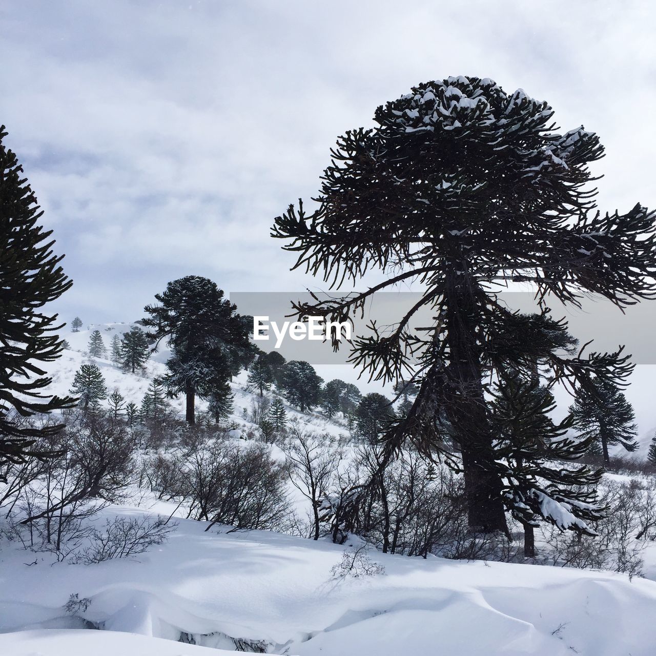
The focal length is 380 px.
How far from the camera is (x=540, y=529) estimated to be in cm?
986

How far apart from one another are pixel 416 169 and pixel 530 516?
726 cm

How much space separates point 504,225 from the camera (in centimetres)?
789

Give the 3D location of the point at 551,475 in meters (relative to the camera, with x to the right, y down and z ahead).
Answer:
(4.25, 2.80, 7.15)

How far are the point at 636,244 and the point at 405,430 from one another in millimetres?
5663

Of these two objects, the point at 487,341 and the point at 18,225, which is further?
the point at 487,341

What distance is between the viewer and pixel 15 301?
5.07 meters

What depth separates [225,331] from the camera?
23.4 metres

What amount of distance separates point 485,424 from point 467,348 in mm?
1554

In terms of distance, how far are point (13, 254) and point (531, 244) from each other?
8564mm

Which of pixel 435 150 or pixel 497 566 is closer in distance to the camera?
pixel 497 566

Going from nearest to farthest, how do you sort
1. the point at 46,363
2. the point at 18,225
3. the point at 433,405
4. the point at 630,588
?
the point at 630,588
the point at 18,225
the point at 433,405
the point at 46,363

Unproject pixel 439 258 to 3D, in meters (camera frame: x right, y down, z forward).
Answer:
(2.47, -1.54, 8.27)

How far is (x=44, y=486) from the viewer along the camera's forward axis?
761 cm

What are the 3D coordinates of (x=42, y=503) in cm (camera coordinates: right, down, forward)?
(-582, 356, 764)

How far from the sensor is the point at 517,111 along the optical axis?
24.4 ft

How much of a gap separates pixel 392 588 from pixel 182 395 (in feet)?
135

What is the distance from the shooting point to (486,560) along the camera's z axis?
6355 mm

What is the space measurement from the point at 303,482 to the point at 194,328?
1307cm

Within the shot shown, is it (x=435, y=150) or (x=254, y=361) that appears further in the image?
(x=254, y=361)

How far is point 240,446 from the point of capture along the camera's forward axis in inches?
688

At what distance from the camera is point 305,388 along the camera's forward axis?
52938 mm

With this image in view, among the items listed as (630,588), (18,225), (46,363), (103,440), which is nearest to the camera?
(630,588)
